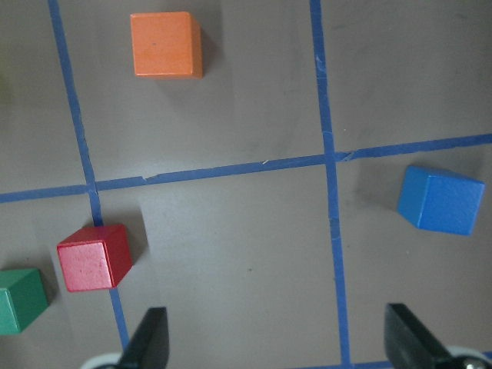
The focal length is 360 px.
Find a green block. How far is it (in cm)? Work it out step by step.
Pixel: (23, 297)
Endpoints: (23, 269), (23, 329)
Apparent size = 329 - 269 = 60 px
Real size ≈ 6.2 cm
Depth = focal length · real size / apparent size = 360 · 6.2 / 60 = 37.2 cm
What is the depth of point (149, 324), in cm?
12.9
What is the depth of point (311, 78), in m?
0.338
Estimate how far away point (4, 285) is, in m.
0.355
